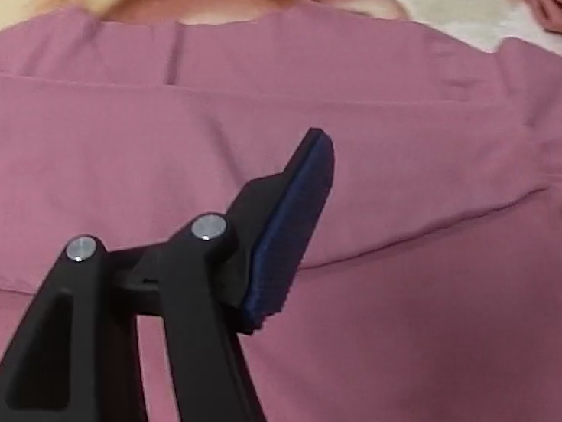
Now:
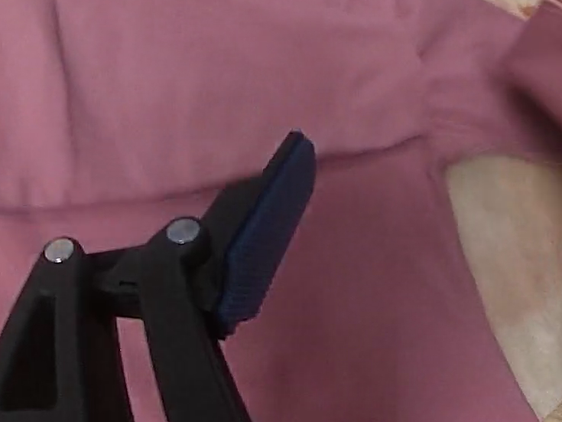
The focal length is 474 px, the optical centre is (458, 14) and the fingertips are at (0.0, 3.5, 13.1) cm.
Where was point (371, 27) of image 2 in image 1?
[485, 109]
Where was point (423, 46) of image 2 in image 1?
[532, 116]
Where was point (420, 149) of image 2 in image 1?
[541, 201]
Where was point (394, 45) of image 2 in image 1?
[508, 120]
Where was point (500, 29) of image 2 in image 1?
out of view
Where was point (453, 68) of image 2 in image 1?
[561, 130]
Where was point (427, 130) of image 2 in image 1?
[545, 184]
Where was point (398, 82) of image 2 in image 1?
[515, 149]
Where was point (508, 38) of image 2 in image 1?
out of view
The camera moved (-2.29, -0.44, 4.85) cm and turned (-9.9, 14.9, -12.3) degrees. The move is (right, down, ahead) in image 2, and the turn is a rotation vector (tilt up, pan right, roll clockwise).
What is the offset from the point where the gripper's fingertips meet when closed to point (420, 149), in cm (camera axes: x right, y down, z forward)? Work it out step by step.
Same point in image 1: (541, 201)
Lens distortion: too large to triangulate
Estimated depth ≈ 24.3 cm
Right of the camera ≈ -2.0 cm
Down from the camera ≈ 7.2 cm
From the fingertips = (right, down, depth) − fingertips = (-2.0, 7.2, 24.3) − (0.0, 3.5, 13.1) = (-2.0, 3.7, 11.2) cm
Is that point where the fingertips would close? no
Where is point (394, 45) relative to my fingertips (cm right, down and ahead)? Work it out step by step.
Same point in image 1: (508, 120)
Lens distortion: small
With the camera's turn undone = (508, 120) rotated by (9.9, -14.9, 12.3) degrees = (370, 32)
Disparity in x = 370 − 394 = -24 px
Pixels from centre = 370 − 458 = -88 px
Depth = (focal length × move right − pixels from centre × move ahead) ÷ disparity = (474 × (-2.29) − (-88) × 4.85) ÷ (-24) = (-1085.46 − (-426.8)) ÷ (-24) = -658.66 ÷ (-24) = 27.4 cm
Right of the camera = (x − centre x) × depth ÷ focal length = (394 − 458) × 27.4 ÷ 474 = -3.7 cm
Down from the camera = (y − centre y) × depth ÷ focal length = (45 − 14) × 27.4 ÷ 474 = 1.8 cm
From the fingertips = (right, down, depth) − fingertips = (-3.7, 1.8, 27.4) − (0.0, 3.5, 13.1) = (-3.7, -1.7, 14.3) cm
Is that point where the fingertips would close? no
